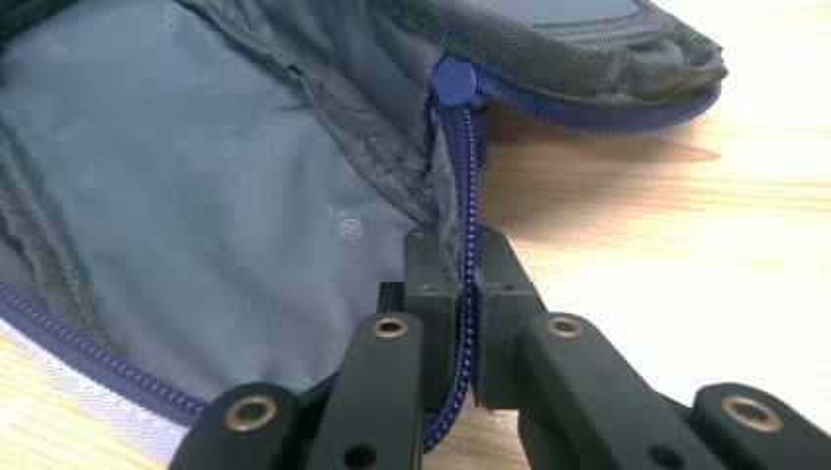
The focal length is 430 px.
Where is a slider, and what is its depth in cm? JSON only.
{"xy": [451, 81], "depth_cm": 9.3}
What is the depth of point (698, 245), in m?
0.122
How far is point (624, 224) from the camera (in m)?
0.127
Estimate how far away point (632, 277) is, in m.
0.120
